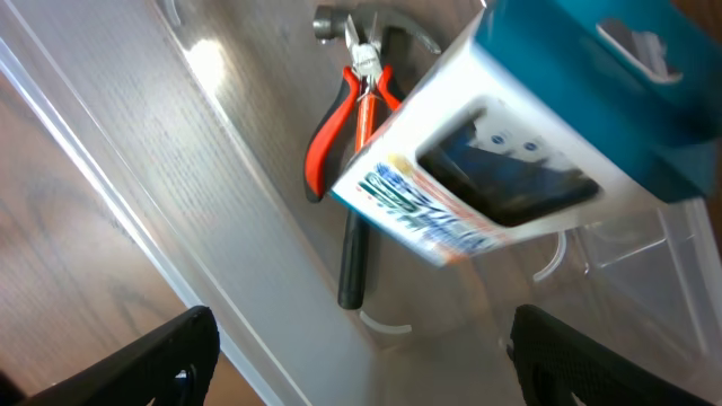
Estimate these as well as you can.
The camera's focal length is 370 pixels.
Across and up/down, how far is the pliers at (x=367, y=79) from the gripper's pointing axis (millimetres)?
Right by 4 mm, then up by 49 mm.

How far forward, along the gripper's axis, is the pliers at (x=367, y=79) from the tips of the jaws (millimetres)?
Around 131 mm.

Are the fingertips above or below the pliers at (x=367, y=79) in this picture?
Below.

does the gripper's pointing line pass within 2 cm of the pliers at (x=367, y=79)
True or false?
False.

